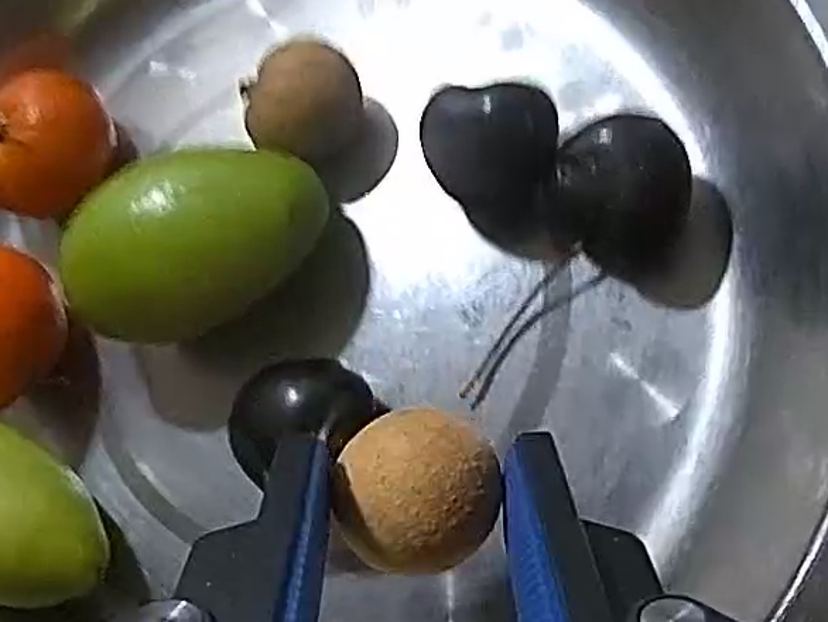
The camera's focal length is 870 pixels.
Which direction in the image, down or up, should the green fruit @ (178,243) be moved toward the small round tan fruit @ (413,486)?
Down
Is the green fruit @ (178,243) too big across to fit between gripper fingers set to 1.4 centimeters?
Yep
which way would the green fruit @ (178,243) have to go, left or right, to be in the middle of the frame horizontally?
Right
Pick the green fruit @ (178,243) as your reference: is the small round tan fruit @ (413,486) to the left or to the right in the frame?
Right
